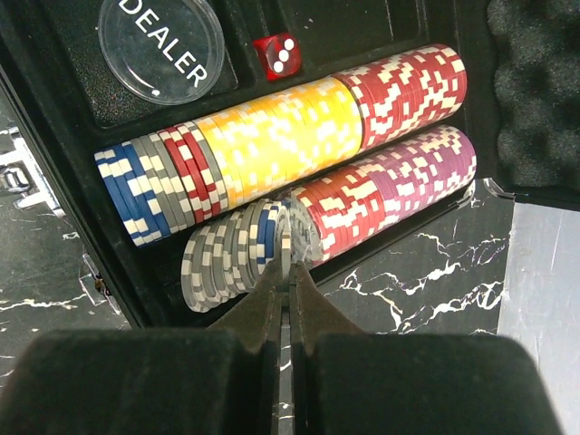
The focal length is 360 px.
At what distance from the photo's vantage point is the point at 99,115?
0.472ft

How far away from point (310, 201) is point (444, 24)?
4.60 inches

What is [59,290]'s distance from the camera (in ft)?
0.523

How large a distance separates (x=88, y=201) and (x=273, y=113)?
7.6 cm

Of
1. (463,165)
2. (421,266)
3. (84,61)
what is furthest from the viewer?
(421,266)

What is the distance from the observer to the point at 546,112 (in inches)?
7.16

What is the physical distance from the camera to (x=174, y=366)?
32 mm

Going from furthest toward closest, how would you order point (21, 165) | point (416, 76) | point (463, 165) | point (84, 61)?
point (463, 165) > point (416, 76) > point (84, 61) > point (21, 165)

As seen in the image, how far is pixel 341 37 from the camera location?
0.608 ft

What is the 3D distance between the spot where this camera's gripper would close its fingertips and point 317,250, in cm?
2.1

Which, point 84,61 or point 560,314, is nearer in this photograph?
point 84,61

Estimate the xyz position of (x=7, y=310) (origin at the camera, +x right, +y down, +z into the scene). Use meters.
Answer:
(-0.123, 0.039, 0.152)

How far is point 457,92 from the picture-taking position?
17.9 cm

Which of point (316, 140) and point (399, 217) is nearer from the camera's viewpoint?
point (316, 140)

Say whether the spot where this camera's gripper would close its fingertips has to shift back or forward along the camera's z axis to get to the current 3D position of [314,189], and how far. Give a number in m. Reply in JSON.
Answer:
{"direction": "forward", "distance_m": 0.018}

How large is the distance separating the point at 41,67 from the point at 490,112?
21.1 centimetres

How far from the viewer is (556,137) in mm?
181

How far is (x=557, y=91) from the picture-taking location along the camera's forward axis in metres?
0.174

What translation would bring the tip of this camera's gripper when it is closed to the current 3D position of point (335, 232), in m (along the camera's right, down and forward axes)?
(0.022, -0.015, 0.014)

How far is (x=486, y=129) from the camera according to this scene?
20.2cm

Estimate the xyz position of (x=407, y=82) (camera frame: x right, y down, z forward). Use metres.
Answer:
(0.055, -0.065, 0.165)

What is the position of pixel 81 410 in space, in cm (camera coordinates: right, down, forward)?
(-1.8, 1.6, 3.0)

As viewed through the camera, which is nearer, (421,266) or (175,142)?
(175,142)

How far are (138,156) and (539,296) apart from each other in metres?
0.327

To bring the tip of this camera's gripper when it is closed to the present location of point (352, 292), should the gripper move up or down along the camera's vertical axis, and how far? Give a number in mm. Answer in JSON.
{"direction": "down", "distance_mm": 28}

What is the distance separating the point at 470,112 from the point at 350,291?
130mm
